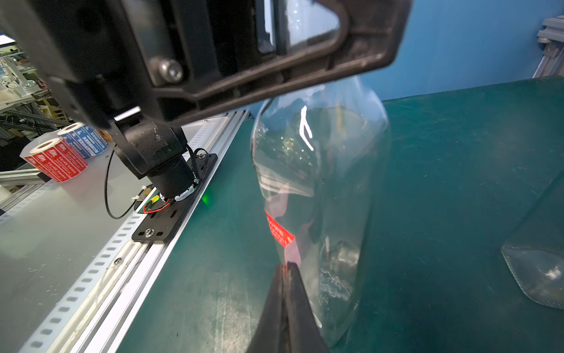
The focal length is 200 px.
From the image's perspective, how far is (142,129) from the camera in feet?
0.924

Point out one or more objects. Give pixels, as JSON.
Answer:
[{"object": "red label", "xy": [279, 234]}, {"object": "clear glass bottle", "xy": [338, 183]}]

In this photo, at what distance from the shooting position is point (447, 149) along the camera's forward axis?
0.327m

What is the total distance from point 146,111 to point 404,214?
0.291 meters

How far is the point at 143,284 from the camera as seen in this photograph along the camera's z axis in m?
0.264

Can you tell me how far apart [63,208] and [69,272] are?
20.9 cm

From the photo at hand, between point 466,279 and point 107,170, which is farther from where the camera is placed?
point 107,170

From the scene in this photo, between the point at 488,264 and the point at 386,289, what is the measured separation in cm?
10.5

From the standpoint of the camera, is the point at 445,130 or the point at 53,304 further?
the point at 445,130

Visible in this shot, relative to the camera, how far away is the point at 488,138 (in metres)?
0.328

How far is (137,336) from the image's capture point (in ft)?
0.718

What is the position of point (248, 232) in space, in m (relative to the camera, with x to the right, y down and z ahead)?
(-0.049, 0.092, 0.290)

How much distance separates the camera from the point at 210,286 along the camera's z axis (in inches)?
9.58

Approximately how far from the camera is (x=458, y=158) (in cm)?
30.8

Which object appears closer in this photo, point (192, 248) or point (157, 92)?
point (157, 92)

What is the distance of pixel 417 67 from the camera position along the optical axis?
45.5 centimetres

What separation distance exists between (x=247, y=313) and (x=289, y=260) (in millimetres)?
140

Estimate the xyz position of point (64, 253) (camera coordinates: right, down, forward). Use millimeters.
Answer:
(-367, 139, 333)
